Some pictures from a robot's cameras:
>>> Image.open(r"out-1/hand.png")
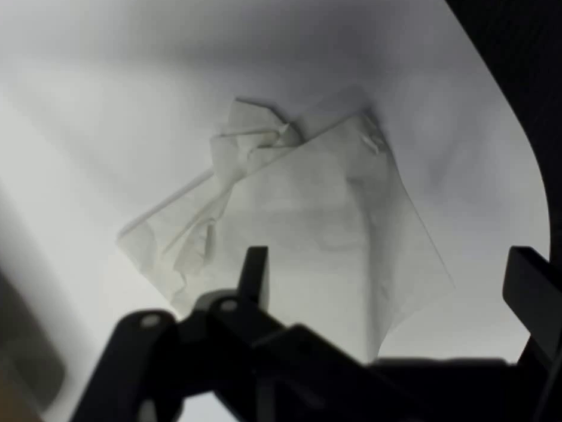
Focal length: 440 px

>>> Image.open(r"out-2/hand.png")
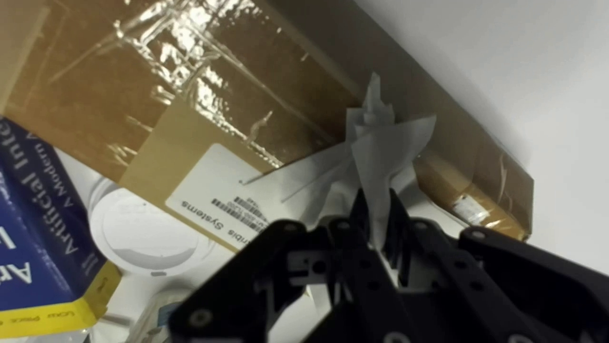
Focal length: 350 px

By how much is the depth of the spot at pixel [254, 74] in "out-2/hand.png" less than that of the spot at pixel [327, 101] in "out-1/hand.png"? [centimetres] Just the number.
5.5
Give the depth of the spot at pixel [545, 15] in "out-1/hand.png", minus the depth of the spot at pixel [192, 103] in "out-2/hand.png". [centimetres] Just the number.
80.0
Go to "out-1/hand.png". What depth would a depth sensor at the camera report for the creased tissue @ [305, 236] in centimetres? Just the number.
20.8
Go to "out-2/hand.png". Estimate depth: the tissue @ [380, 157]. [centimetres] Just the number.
14.9
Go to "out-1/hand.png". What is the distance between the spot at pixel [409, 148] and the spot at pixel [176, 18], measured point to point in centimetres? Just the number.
11.9
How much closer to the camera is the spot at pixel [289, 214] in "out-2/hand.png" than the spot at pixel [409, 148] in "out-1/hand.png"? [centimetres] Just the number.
3.0
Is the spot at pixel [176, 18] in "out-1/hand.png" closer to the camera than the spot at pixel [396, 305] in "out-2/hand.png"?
No.
